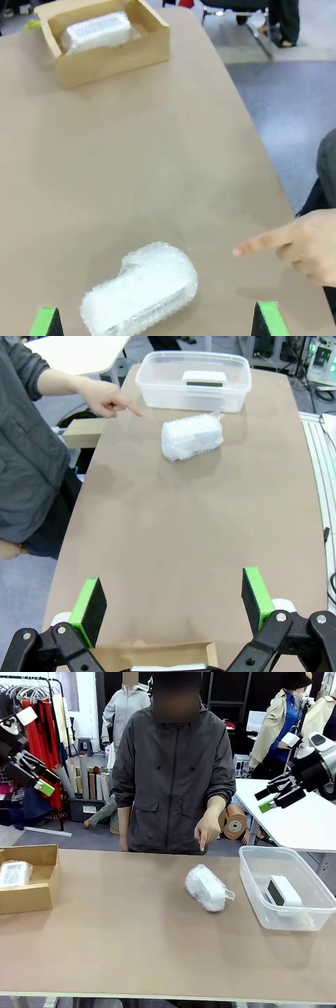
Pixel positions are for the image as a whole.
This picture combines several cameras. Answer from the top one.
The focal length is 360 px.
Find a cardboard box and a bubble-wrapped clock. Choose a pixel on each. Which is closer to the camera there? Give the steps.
Cardboard box: at (104, 62), depth ≈ 68.9 cm
Bubble-wrapped clock: at (134, 299), depth ≈ 40.8 cm
Compare the depths: 40.8 < 68.9
Answer: bubble-wrapped clock
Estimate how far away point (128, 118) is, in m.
0.658
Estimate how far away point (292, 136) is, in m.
1.851
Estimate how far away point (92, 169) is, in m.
0.601
